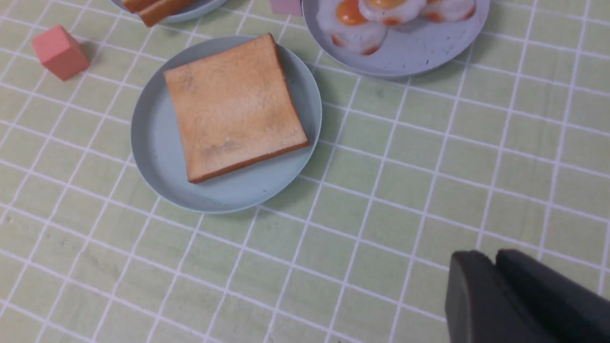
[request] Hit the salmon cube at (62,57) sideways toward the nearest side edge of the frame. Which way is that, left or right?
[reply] left
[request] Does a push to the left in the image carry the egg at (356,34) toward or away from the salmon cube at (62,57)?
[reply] toward
